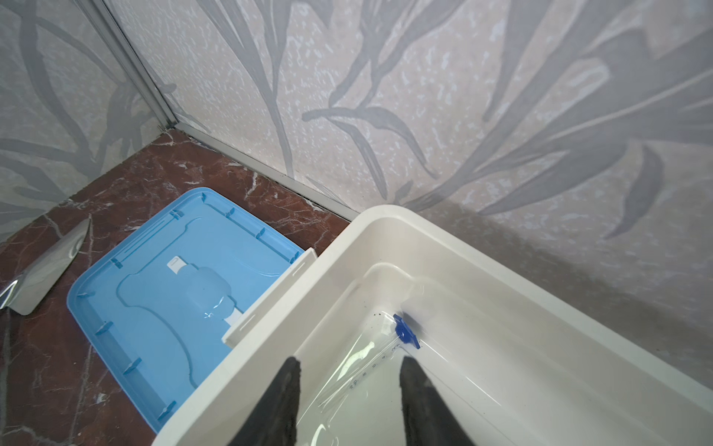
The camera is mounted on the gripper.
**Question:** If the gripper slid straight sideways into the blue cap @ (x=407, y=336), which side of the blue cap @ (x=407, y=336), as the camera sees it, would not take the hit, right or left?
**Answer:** right

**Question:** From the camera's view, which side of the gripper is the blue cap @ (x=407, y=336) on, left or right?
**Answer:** right

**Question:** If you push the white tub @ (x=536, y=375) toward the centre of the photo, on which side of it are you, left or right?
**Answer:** right

